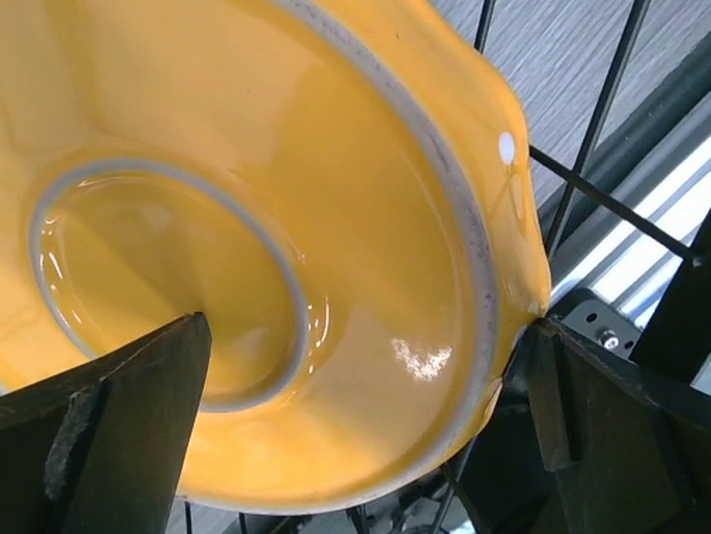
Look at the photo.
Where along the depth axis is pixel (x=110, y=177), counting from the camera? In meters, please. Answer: 0.130 meters
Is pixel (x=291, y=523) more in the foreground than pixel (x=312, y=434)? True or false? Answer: False
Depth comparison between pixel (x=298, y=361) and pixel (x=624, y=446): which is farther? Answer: Pixel (x=298, y=361)
